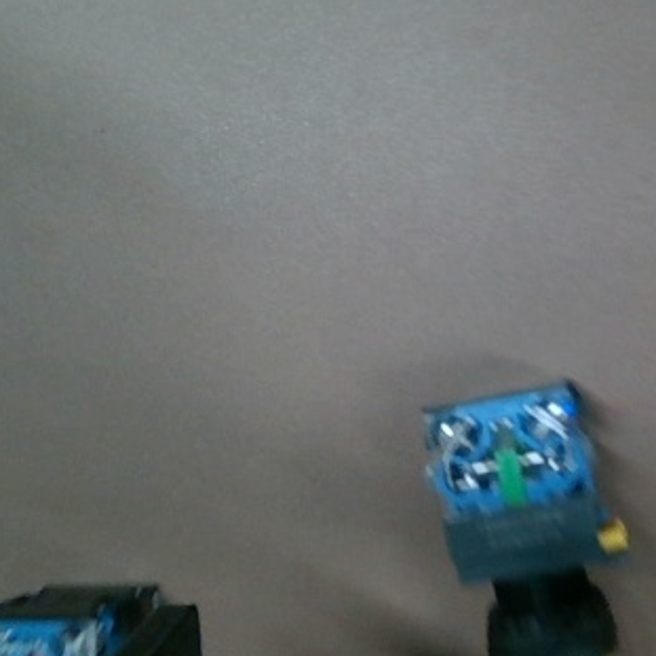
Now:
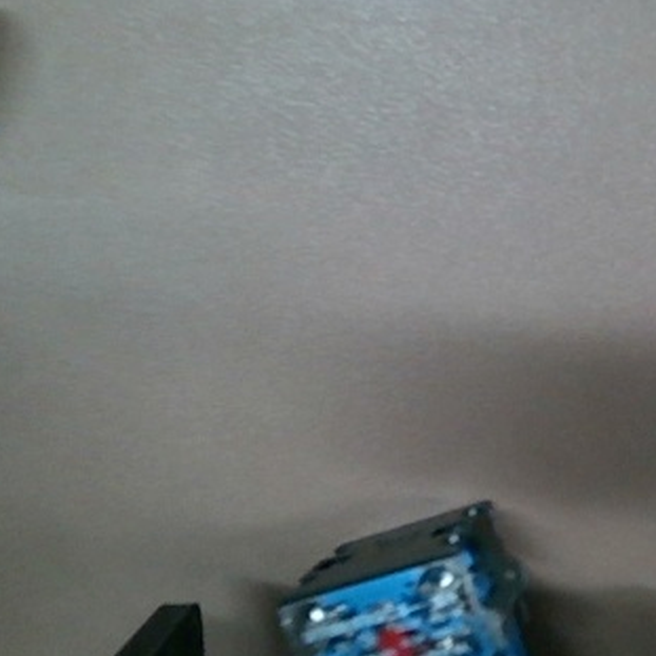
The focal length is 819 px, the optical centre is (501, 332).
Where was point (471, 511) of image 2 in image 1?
[140, 588]
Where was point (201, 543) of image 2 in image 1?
out of view
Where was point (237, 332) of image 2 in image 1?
[23, 414]
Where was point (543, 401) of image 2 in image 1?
[213, 526]
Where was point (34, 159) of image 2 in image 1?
out of view
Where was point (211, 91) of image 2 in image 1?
[56, 246]
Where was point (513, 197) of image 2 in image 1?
[232, 382]
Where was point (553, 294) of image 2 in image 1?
[240, 455]
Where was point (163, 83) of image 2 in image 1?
[25, 230]
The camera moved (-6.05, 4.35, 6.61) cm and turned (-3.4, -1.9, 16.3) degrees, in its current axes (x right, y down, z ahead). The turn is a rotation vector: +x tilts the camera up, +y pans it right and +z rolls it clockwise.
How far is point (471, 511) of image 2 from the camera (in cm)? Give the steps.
Match in image 1: (140, 588)
Lens distortion: small
With the camera's turn undone = (140, 588) rotated by (3.4, 1.9, -16.3) degrees = (255, 617)
Disparity in x = 255 - 471 = -216 px
Pixels from centre = 255 - 501 = -246 px
Depth = (focal length * move right - pixels from centre * move ahead) / disparity = (819 * (-6.05) - (-246) * 6.61) / (-216) = (-4954.95 - (-1626.06)) / (-216) = -3328.89 / (-216) = 15.4 cm
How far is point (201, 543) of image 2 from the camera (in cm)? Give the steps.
Match in image 1: out of view, so can't triangulate
Depth by eye ≈ 16.3 cm
